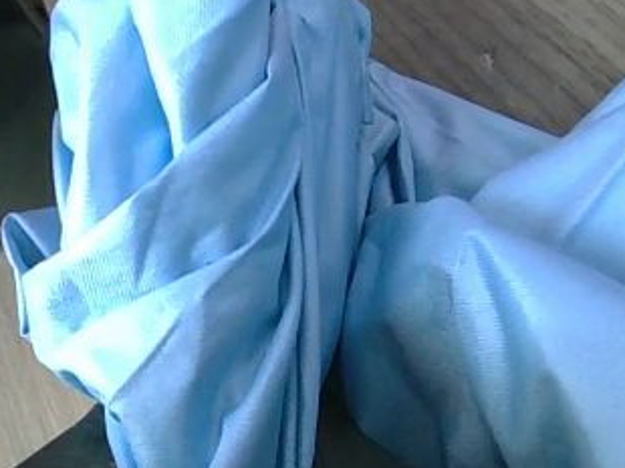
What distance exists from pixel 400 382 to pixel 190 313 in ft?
0.113

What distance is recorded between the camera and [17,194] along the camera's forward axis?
0.190 m

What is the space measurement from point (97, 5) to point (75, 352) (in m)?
0.044

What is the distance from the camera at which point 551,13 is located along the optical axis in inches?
5.49

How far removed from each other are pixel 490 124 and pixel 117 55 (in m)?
0.069

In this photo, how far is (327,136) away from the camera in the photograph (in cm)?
10.7

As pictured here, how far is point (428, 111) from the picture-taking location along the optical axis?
0.144 meters

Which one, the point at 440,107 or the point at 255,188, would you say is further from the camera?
the point at 440,107

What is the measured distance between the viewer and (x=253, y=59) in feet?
0.322

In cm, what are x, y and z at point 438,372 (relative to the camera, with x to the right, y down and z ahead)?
(1.6, 1.8, 10.1)

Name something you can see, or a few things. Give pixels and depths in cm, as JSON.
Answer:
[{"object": "umbrella", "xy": [206, 184], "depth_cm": 9.1}]

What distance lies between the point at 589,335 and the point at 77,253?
5.8 centimetres

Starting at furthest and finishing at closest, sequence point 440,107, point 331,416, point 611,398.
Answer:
point 440,107 → point 331,416 → point 611,398

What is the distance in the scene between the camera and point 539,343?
8.9cm

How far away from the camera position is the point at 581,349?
0.284 ft

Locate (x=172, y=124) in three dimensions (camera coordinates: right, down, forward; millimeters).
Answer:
(-17, -13, 94)

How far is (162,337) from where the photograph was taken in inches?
3.33

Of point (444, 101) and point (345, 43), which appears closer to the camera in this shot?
point (345, 43)
